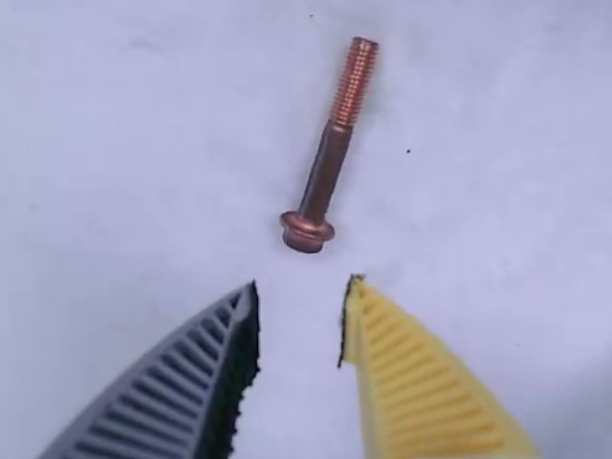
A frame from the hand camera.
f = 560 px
Looking through the camera, point (605, 179) is about twenty centimetres away.
From the lens, point (101, 339) is about twenty-six centimetres away.
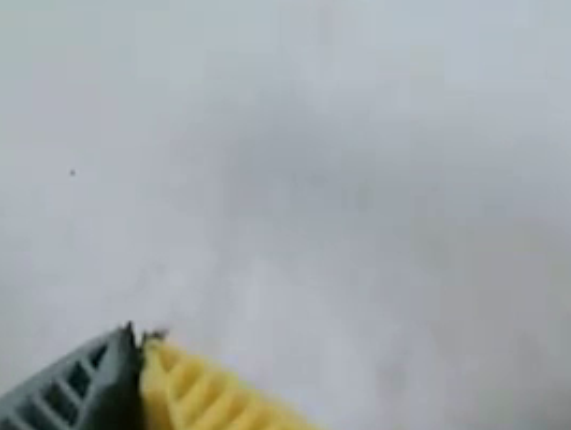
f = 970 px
Looking through the camera, point (436, 54) is about twenty-nine centimetres away.
From the lens, point (368, 388) is about twenty-two centimetres away.
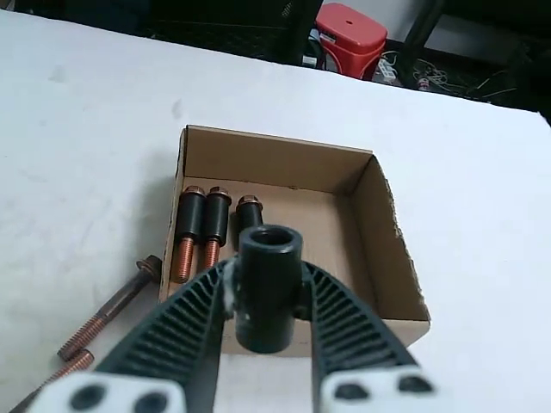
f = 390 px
Looking through the camera, point (242, 330) is about thirteen centimetres away.
From the lens, point (271, 68) is about forty-eight centimetres away.
